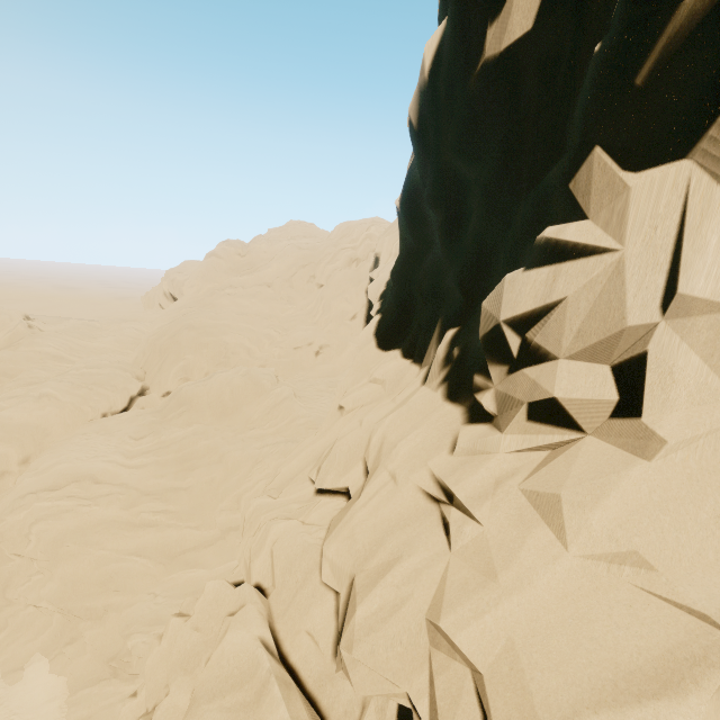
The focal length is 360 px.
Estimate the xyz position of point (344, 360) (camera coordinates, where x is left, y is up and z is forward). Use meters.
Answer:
(1.47, -0.05, 34.75)

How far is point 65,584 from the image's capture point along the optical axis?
19000mm

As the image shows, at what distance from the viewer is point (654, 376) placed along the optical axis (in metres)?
3.79

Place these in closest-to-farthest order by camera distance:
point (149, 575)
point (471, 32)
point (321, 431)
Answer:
1. point (471, 32)
2. point (321, 431)
3. point (149, 575)

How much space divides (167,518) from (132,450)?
5668 mm

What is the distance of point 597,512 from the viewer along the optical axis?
376cm

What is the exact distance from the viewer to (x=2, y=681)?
19078 mm

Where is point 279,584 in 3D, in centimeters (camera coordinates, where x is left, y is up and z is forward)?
(159, -443, 710)

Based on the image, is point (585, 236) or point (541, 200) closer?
point (585, 236)

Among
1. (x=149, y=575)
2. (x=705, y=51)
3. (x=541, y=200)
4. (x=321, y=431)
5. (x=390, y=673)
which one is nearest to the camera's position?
(x=705, y=51)

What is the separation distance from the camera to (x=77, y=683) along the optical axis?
60.0 ft

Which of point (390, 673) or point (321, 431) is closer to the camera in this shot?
point (390, 673)

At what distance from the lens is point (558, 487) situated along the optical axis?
4.12 metres

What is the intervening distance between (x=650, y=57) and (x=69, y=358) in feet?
135

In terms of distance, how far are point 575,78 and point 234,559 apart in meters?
23.5

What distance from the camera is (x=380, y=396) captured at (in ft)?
34.1

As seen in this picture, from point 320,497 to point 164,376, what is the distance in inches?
1063

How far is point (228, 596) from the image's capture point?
23.1 ft

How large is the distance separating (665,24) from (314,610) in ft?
28.3

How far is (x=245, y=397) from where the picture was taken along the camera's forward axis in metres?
25.9

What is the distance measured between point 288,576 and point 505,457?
15.8ft

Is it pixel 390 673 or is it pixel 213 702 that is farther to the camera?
pixel 213 702

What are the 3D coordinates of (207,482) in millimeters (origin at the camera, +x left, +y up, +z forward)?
(9441, -7560, 22297)
